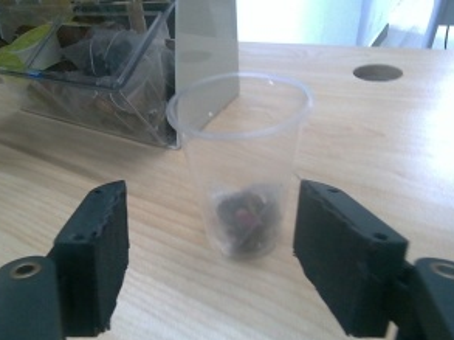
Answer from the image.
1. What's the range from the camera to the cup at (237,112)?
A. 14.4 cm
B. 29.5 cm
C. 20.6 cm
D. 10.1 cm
C
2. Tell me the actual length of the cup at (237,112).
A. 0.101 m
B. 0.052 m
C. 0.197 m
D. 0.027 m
A
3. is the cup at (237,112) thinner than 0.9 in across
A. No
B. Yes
A
